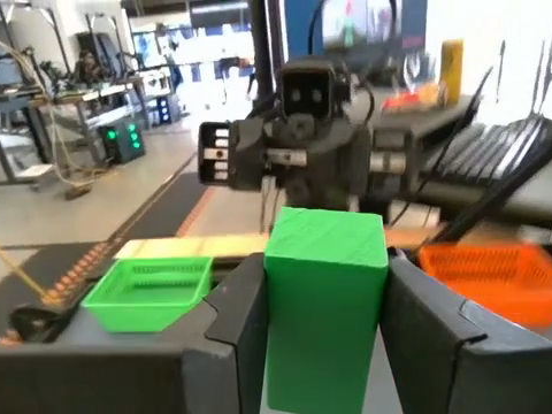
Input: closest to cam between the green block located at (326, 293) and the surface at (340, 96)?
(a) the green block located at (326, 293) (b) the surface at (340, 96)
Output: a
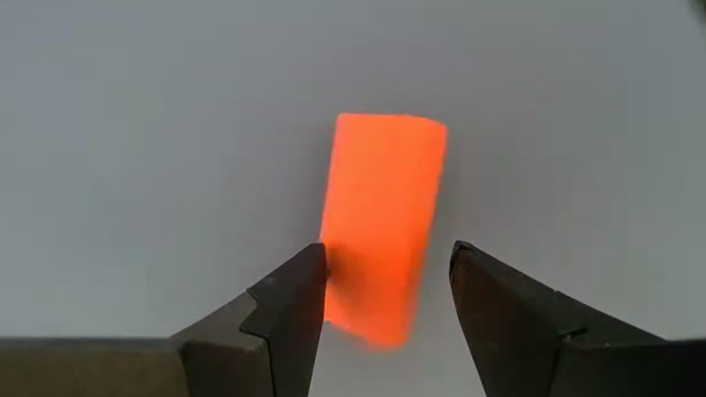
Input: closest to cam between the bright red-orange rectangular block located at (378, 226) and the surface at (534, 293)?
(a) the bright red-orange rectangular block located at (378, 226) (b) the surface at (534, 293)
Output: b
